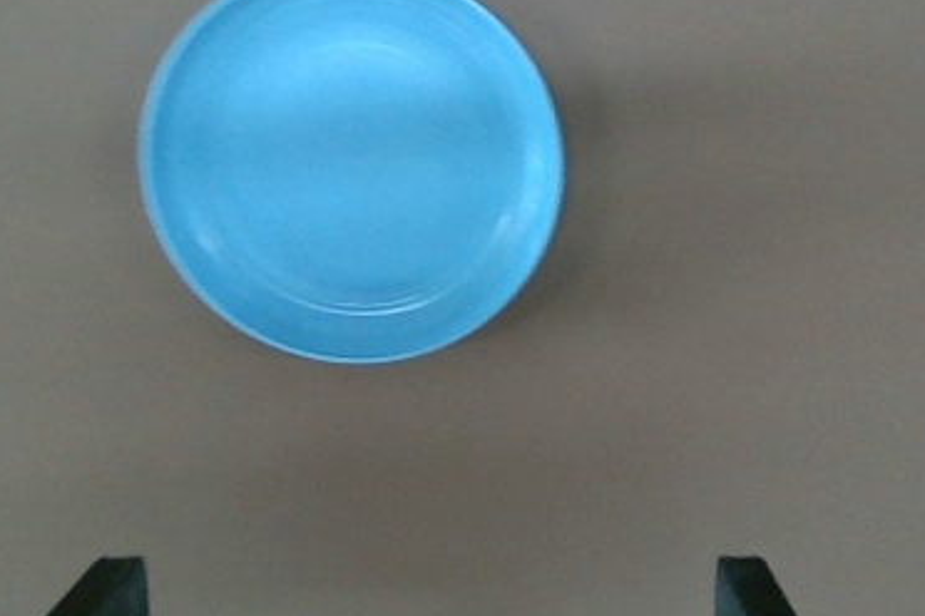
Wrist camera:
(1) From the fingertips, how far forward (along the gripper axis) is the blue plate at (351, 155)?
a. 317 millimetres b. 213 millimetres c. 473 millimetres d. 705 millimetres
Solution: a
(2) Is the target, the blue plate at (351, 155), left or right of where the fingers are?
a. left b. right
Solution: a
